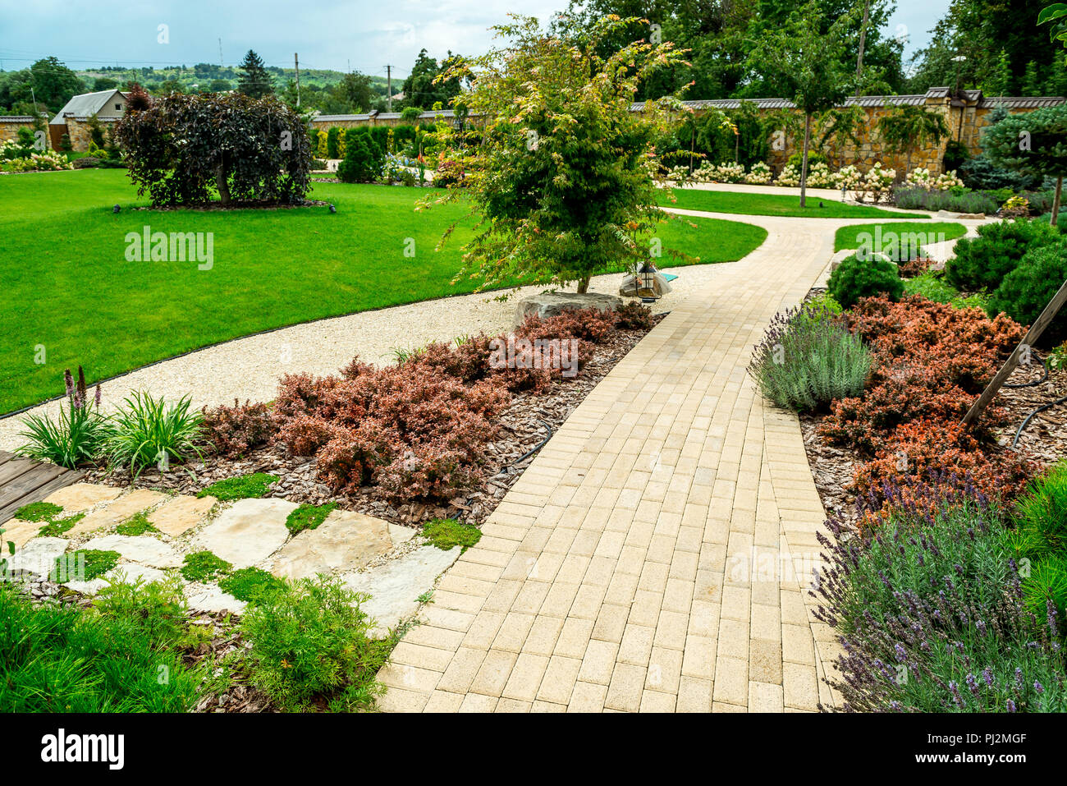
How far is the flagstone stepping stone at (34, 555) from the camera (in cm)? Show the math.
Opposite edges: (7, 566), (68, 541)
Actual size ~ 37.6 cm
Size in the image = sqrt((68 - 7)**2 + (566 - 541)**2) = 66 px
Focal length ~ 690 px
Distance = focal length * actual size / size in the image = 690 * 37.6 / 66 = 393.1 cm
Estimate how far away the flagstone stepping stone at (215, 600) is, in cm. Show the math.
Opposite edges: (186, 599), (247, 603)
Actual size ~ 31.6 cm
Size in the image = sqrt((247 - 186)**2 + (603 - 599)**2) = 61 px
Distance = focal length * actual size / size in the image = 690 * 31.6 / 61 = 357.4 cm
